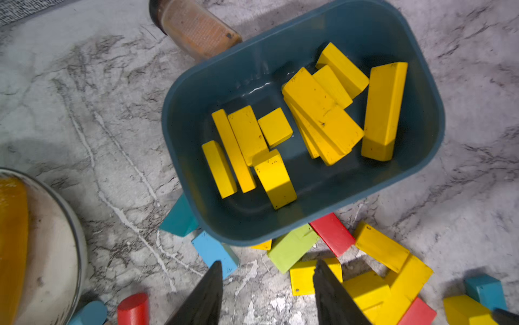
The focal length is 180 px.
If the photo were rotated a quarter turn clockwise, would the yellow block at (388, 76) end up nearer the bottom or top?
bottom
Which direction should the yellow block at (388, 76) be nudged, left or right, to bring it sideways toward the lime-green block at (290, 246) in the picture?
left
